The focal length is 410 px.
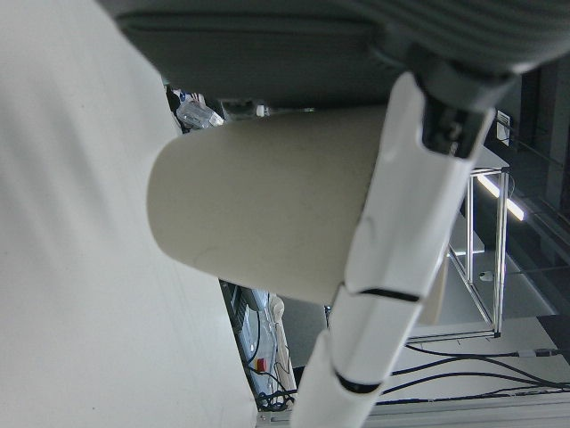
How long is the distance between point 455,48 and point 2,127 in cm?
26.4

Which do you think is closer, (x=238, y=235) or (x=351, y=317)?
(x=351, y=317)

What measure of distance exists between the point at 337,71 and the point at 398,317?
0.053m

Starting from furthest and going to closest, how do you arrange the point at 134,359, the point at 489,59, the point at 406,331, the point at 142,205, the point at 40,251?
the point at 142,205 > the point at 134,359 > the point at 40,251 > the point at 406,331 > the point at 489,59

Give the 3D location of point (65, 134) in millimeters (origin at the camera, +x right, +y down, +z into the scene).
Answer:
(-160, -56, 298)

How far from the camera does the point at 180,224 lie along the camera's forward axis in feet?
0.416

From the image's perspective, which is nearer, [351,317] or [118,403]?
[351,317]

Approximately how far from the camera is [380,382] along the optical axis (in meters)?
0.098

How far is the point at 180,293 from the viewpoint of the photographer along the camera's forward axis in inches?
18.03

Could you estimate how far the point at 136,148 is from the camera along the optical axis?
0.399m

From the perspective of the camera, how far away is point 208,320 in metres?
0.534

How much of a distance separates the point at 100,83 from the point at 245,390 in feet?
1.639

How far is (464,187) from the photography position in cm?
7.8

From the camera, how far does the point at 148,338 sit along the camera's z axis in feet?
1.238

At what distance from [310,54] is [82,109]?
298 millimetres

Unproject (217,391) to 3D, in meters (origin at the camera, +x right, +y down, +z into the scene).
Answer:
(-0.089, 0.232, 0.531)

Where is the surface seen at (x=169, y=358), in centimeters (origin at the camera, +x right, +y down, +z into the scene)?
(-11.7, 14.7, 41.2)

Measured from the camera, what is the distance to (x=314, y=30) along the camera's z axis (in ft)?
0.231

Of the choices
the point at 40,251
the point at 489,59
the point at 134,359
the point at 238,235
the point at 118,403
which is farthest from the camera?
the point at 134,359

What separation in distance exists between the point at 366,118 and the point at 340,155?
0.012 meters

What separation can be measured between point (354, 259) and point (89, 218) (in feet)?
0.908

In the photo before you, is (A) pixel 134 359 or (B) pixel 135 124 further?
(B) pixel 135 124

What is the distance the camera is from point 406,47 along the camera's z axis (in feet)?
0.228
